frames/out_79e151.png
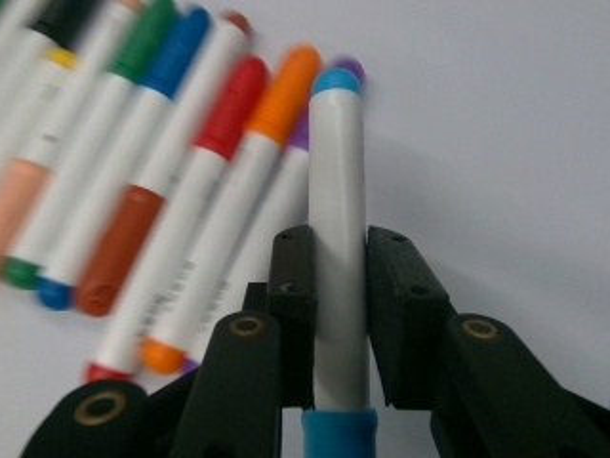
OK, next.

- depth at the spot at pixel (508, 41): 0.181m.
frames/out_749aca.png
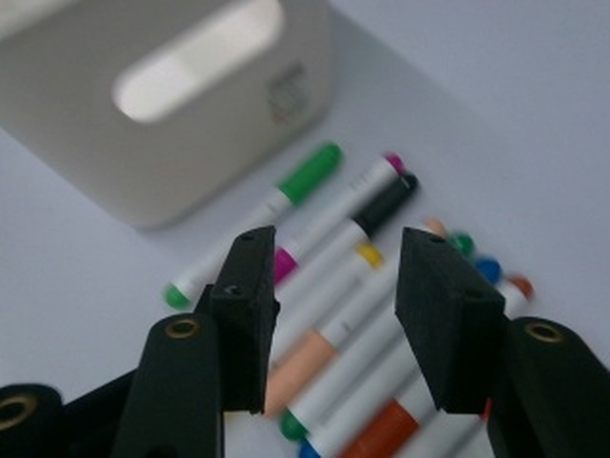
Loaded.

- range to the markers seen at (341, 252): 0.225m.
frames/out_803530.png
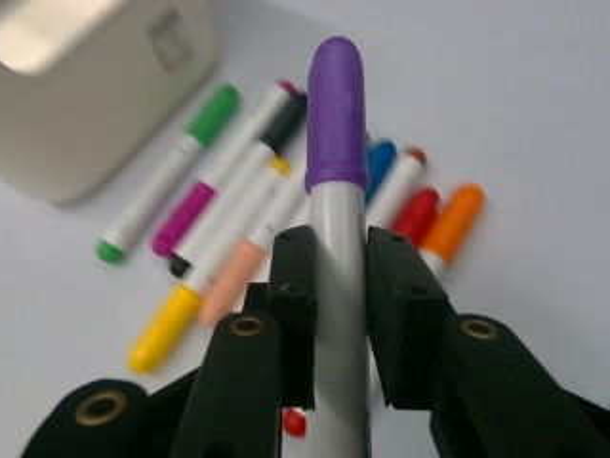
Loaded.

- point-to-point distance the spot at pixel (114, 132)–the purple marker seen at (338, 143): 0.186m.
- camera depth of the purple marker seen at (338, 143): 0.112m.
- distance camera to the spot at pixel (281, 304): 0.074m.
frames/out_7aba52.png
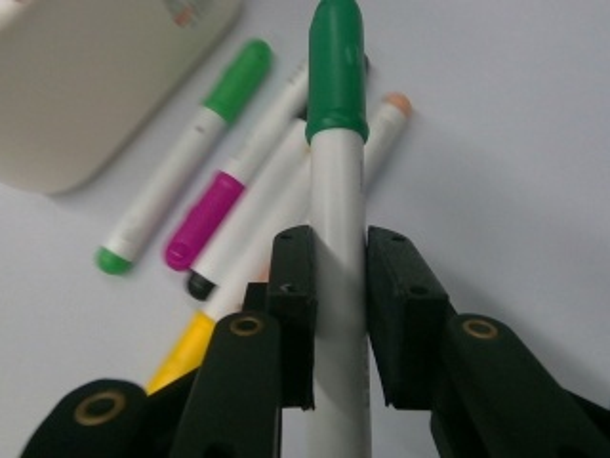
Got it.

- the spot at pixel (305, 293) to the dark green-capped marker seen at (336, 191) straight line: 0.034m.
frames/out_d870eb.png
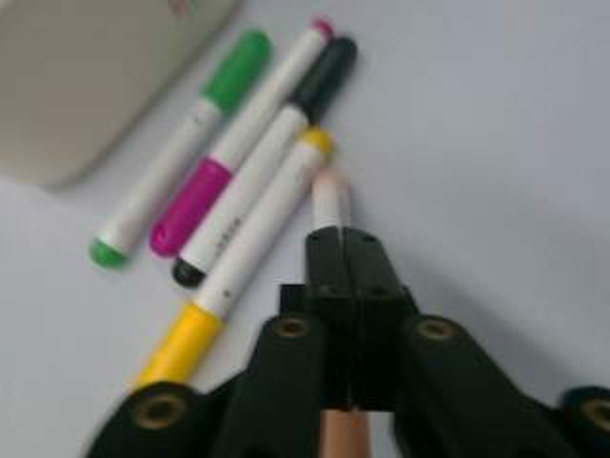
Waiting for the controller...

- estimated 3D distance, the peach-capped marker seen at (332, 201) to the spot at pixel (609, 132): 0.116m.
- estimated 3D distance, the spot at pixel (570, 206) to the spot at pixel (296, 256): 0.110m.
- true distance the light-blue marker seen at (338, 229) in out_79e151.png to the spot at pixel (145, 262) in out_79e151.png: 0.081m.
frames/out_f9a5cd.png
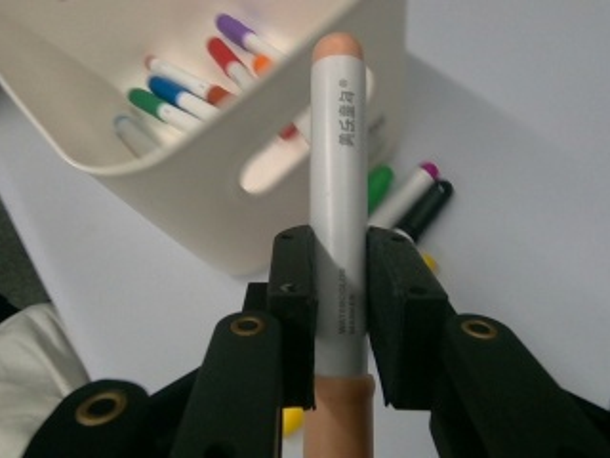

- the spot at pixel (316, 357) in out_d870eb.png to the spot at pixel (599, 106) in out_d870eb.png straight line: 0.178m.
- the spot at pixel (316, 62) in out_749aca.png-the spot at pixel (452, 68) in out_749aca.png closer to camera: The spot at pixel (316, 62) in out_749aca.png.
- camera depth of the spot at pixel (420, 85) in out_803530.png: 0.266m.
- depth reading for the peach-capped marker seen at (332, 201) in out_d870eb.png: 0.166m.
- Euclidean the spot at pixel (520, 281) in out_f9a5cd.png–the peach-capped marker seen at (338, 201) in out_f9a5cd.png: 0.195m.
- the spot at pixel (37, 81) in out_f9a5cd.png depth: 0.268m.
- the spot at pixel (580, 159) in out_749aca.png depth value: 0.247m.
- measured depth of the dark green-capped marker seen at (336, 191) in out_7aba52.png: 0.100m.
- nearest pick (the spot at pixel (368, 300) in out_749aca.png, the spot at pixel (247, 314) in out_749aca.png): The spot at pixel (247, 314) in out_749aca.png.
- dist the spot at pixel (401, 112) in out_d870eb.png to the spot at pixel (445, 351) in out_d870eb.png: 0.147m.
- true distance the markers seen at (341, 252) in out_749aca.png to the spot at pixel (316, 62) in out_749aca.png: 0.106m.
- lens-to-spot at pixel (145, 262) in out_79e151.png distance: 0.144m.
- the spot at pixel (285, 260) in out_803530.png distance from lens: 0.087m.
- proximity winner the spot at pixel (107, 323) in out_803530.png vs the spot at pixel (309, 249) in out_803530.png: The spot at pixel (309, 249) in out_803530.png.
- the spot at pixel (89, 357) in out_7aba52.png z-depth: 0.182m.
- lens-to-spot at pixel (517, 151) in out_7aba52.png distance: 0.179m.
